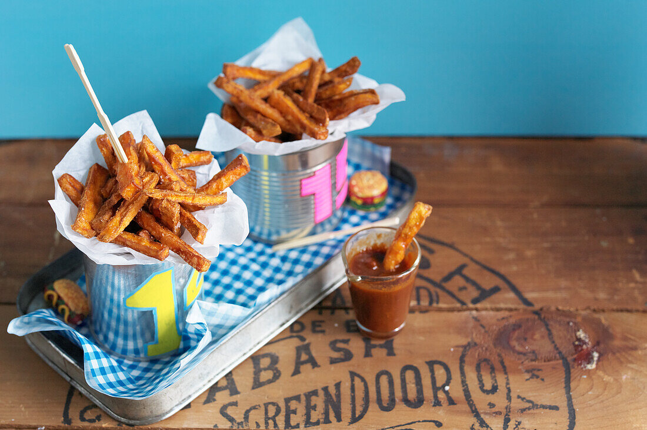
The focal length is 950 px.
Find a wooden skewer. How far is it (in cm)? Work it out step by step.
Location: (332, 235)
Opposite edges: (272, 249), (399, 219)
Span in the image = sqrt((399 - 272)^2 + (249 - 219)^2) = 130 px
True span: about 11.3 cm
Depth = focal length * true span / span in the image = 950 * 11.3 / 130 = 82.6 cm
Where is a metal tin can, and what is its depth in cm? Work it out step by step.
Location: (293, 191)
Opposite edges: (247, 208), (345, 172)
Span in the image = sqrt((345 - 247)^2 + (208 - 172)^2) = 104 px
True span: about 9.0 cm
Depth = focal length * true span / span in the image = 950 * 9.0 / 104 = 82.2 cm
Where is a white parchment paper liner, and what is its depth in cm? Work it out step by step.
Location: (285, 58)
Opposite edges: (206, 120), (394, 85)
Span in the image = sqrt((394 - 206)^2 + (120 - 85)^2) = 191 px
True span: about 16.7 cm
Depth = focal length * true span / span in the image = 950 * 16.7 / 191 = 83.1 cm
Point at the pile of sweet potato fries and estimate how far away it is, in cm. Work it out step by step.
Location: (149, 197)
Opposite edges: (70, 199), (226, 197)
Span in the image = sqrt((226 - 70)^2 + (199 - 197)^2) = 156 px
True span: about 11.3 cm
Depth = focal length * true span / span in the image = 950 * 11.3 / 156 = 68.8 cm
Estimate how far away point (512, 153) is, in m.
0.969
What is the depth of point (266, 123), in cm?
77.7
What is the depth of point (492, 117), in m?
0.988
